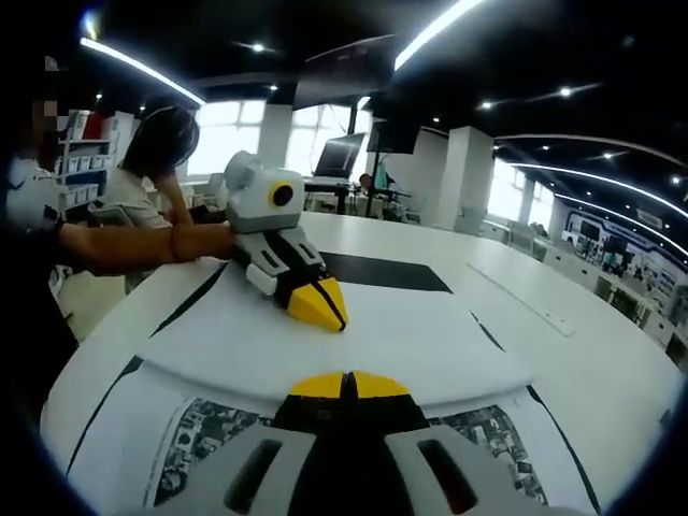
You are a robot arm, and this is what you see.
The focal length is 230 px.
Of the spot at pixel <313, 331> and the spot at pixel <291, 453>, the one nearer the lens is the spot at pixel <291, 453>.
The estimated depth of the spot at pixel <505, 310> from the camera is 26.9cm.
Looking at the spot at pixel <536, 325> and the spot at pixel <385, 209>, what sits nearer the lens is the spot at pixel <536, 325>.
